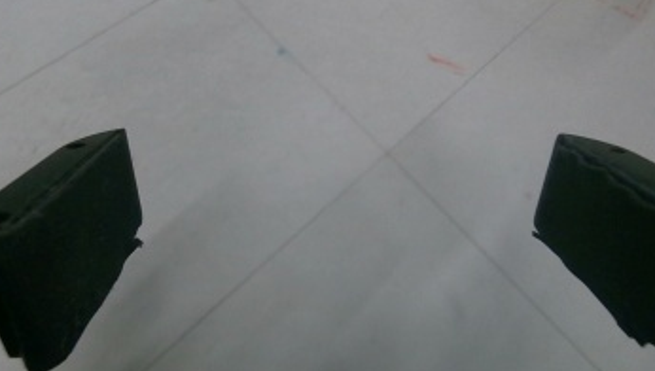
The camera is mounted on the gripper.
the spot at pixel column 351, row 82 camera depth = 14.0 cm
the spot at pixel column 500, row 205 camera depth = 13.4 cm
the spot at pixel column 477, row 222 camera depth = 13.1 cm
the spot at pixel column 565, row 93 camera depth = 15.1 cm
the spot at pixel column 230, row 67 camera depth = 13.5 cm
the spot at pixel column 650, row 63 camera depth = 16.1 cm
